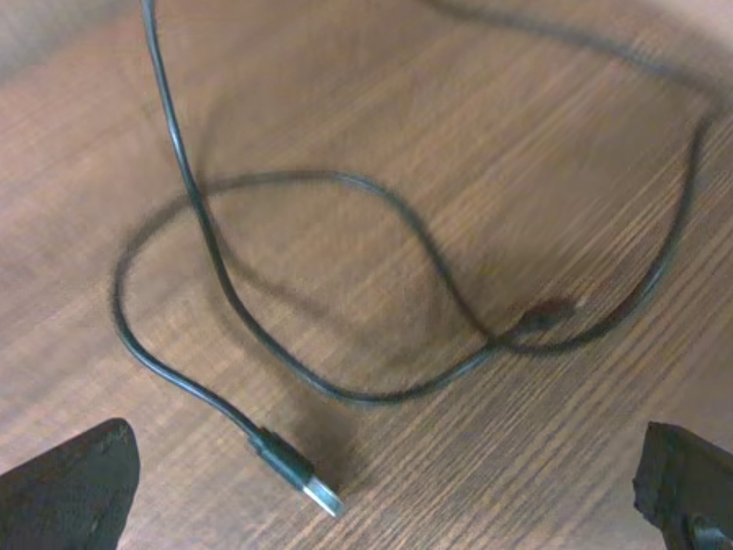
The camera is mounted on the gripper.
**Forward distance along the gripper's axis, fingertips to the black plug seen at 275,450?
Options: 1.9 inches | 3.6 inches**
1.9 inches

**The black plug seen at 275,450: lateral and vertical shift needed to align the TCP?
Options: 1.4 inches left and 1.9 inches up | 1.4 inches right and 1.9 inches down | 1.4 inches left and 1.9 inches down | 1.4 inches right and 1.9 inches up**
1.4 inches left and 1.9 inches down

